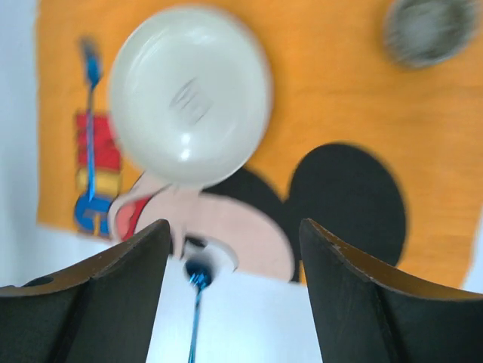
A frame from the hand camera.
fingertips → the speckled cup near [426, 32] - 28.4 cm
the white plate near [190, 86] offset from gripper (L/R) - left by 5.6 cm
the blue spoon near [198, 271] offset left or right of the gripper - left by 5.0 cm
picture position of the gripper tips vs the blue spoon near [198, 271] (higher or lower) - higher
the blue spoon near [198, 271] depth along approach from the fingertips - 7.6 cm
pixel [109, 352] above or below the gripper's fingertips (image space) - below
